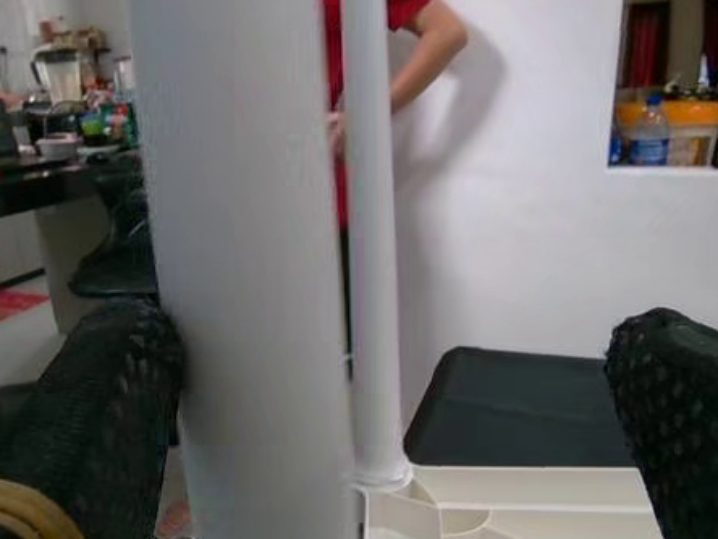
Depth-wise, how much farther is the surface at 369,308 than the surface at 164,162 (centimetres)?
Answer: 34.6 centimetres
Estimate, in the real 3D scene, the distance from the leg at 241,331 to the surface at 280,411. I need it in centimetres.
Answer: 1.4 centimetres
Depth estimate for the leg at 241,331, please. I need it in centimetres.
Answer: 9.5 centimetres
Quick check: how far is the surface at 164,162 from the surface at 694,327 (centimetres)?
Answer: 7.7 centimetres
